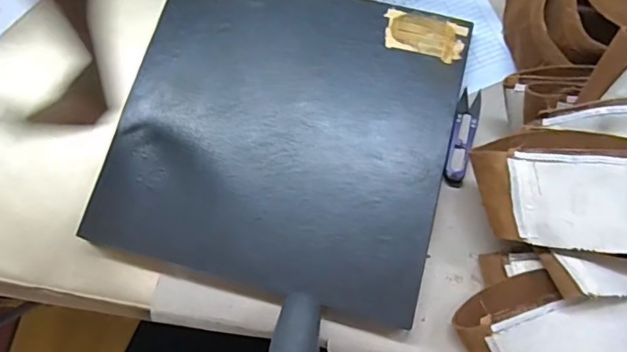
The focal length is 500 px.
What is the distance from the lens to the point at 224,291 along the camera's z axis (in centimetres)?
43.6

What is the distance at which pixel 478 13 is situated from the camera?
1.716ft

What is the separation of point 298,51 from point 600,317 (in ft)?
1.143

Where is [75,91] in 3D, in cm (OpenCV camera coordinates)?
(-20.4, -7.2, 42.1)

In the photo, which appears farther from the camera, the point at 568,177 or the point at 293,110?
the point at 293,110

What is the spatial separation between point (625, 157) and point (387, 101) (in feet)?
0.656

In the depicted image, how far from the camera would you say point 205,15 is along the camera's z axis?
496 millimetres

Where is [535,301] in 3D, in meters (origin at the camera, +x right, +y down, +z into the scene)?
(0.182, 0.103, 0.410)

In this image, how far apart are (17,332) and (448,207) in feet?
3.299

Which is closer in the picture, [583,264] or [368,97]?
[583,264]

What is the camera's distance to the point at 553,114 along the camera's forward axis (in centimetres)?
41.3

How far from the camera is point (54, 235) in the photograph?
0.434 meters

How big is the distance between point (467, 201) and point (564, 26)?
0.173 meters

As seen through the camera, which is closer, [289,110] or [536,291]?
[536,291]

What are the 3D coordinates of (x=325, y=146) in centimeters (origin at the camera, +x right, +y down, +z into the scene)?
(1.1, -2.7, 45.8)

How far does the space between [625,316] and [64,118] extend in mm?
492

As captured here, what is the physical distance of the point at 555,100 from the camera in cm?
41.8

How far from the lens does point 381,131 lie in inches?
18.13

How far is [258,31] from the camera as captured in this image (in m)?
0.490

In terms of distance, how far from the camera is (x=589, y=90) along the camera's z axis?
0.405 metres

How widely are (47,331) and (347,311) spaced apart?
0.936 m
